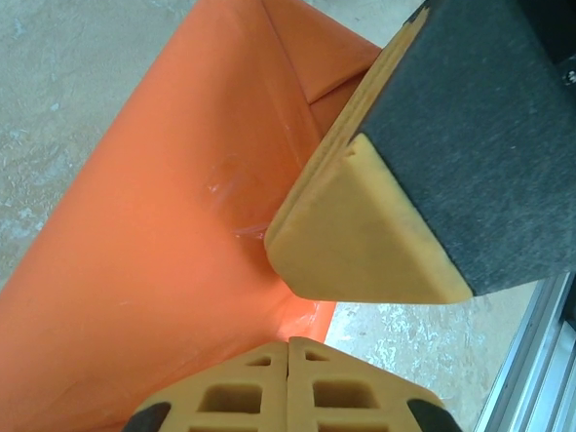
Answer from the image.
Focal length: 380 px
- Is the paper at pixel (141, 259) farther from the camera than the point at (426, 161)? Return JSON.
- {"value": true}
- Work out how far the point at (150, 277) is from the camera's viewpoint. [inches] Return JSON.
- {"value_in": 3}
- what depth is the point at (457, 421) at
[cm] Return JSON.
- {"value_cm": 30}
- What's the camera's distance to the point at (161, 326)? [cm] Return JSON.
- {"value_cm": 8}
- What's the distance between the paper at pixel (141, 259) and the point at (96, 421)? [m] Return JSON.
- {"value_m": 0.03}
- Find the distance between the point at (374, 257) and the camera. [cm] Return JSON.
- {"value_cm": 7}
